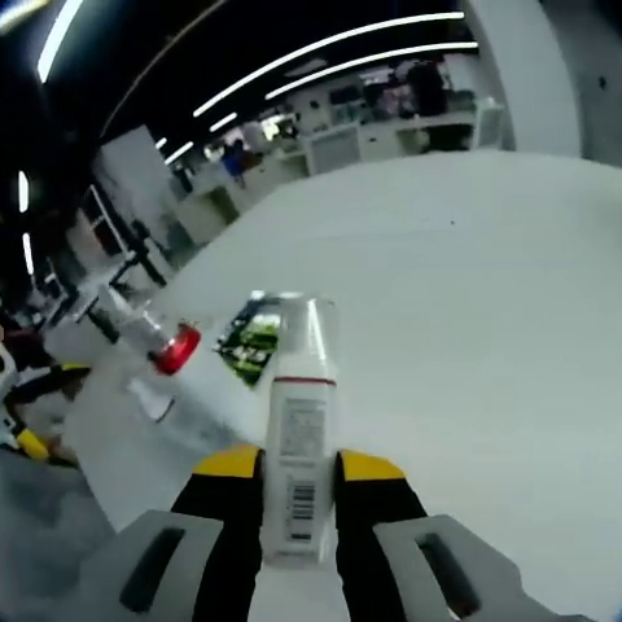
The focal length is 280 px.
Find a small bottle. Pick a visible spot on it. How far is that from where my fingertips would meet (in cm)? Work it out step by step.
Where the fingertips would meet: at (324, 435), depth ≈ 12.8 cm
Small bottle: at (301, 450), depth ≈ 9.6 cm
Ahead = object depth - fingertip depth = 9.6 - 12.8 = -3.2 cm
Right of the fingertips ≈ -1.1 cm
Down from the fingertips ≈ -0.7 cm
Straight-line distance = sqrt(ahead^2 + right^2 + down^2) = sqrt((-3.2)^2 + (-1.1)^2 + (-0.7)^2) = 3.5 cm
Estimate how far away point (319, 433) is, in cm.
9.9
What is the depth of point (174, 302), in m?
0.591
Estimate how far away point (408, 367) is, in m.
0.237
